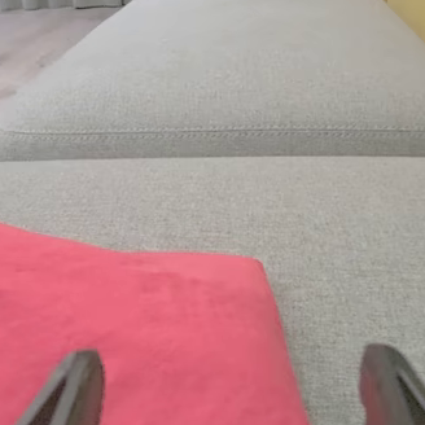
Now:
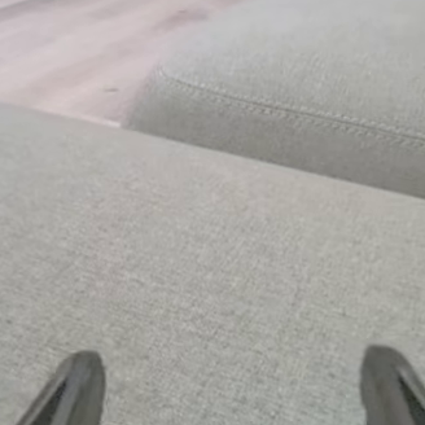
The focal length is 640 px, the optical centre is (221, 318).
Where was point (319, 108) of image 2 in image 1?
[120, 127]
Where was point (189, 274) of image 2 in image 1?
[58, 202]
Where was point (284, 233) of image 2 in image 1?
[105, 178]
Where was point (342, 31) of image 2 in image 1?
[124, 73]
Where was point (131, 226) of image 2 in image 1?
[18, 191]
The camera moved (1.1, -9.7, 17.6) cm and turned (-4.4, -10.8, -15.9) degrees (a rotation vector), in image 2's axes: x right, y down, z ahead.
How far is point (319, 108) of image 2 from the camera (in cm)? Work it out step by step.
In image 1: (120, 127)
Lens distortion: small
With the camera's turn undone = (120, 127) rotated by (4.4, 10.8, 15.9) degrees = (303, 69)
Shift in y = 69 - 108 = -39 px
Pixels from centre = 69 - 318 = -249 px
Depth = (focal length * move down - pixels from centre * move ahead) / shift = (640 * (-9.7) - (-249) * 17.6) / (-39) = (-6208 - (-4382.4)) / (-39) = -1825.6 / (-39) = 46.8 cm
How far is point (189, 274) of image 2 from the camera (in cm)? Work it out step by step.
In image 1: (58, 202)
Lens distortion: small
With the camera's turn undone = (58, 202) rotated by (4.4, 10.8, 15.9) degrees = (223, 131)
Shift in y = 131 - 274 = -143 px
Pixels from centre = 131 - 318 = -187 px
Depth = (focal length * move down - pixels from centre * move ahead) / shift = (640 * (-9.7) - (-187) * 17.6) / (-143) = (-6208 - (-3291.2)) / (-143) = -2916.8 / (-143) = 20.4 cm
